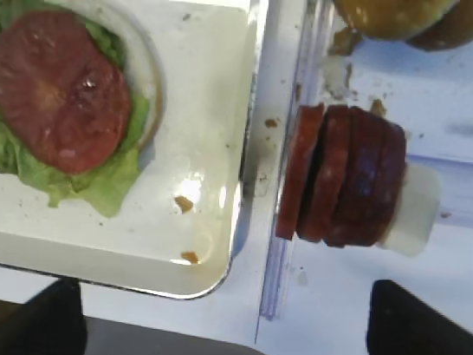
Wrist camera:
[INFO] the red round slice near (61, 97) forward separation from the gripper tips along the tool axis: 0.116 metres
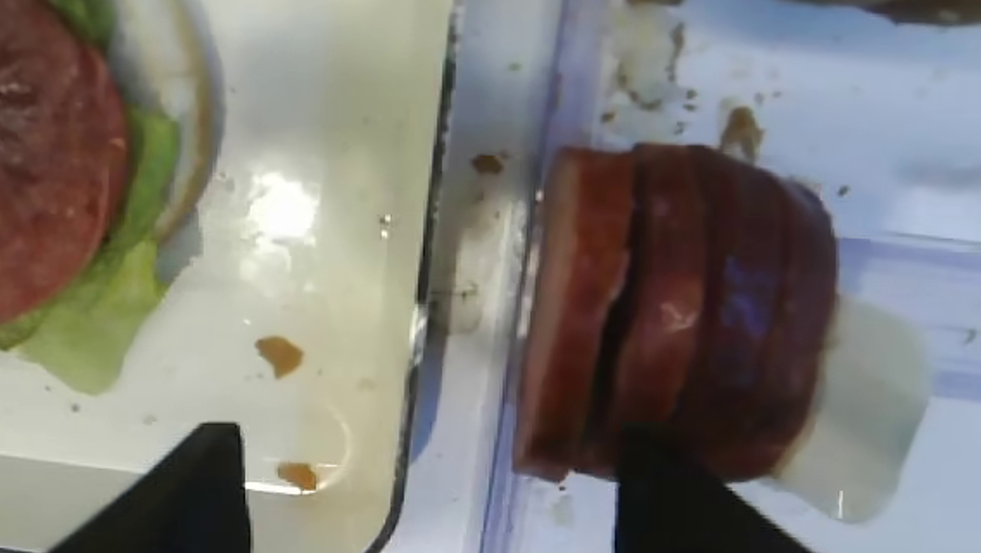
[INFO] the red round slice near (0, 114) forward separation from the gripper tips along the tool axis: 0.061 metres
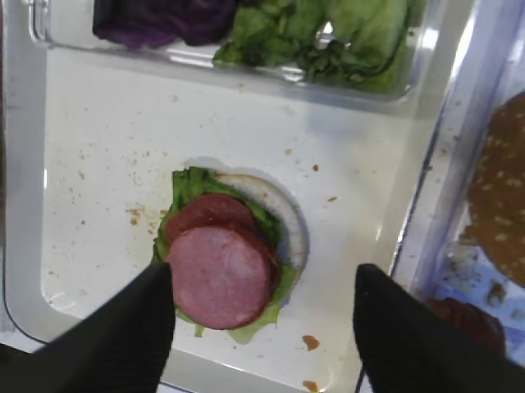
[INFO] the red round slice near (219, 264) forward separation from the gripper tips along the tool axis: 0.092 metres
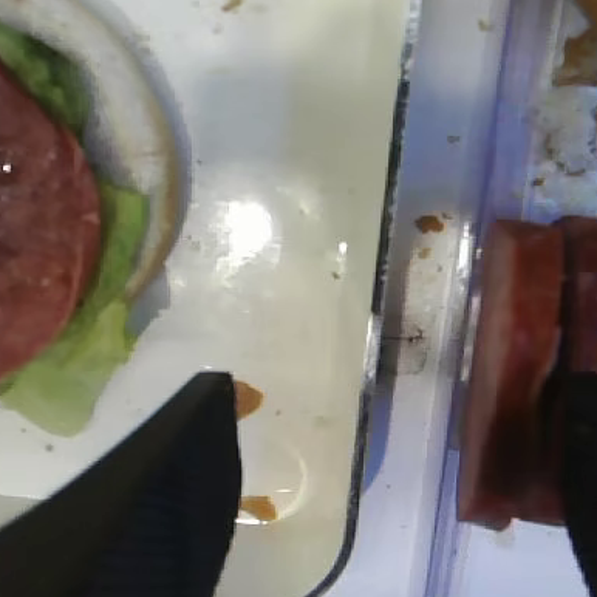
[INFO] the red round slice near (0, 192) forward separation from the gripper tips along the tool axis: 0.050 metres
